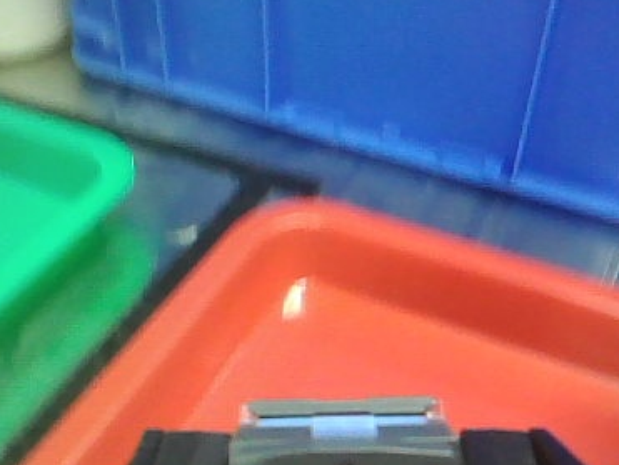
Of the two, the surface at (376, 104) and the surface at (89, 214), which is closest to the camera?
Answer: the surface at (89, 214)
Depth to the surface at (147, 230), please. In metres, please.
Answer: 0.396 m
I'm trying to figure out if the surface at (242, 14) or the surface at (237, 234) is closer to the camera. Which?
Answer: the surface at (237, 234)
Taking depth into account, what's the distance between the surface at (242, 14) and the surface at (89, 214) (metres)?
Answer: 0.144 m
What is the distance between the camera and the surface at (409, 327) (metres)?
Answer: 0.344 m
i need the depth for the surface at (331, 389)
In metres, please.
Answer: 0.318 m
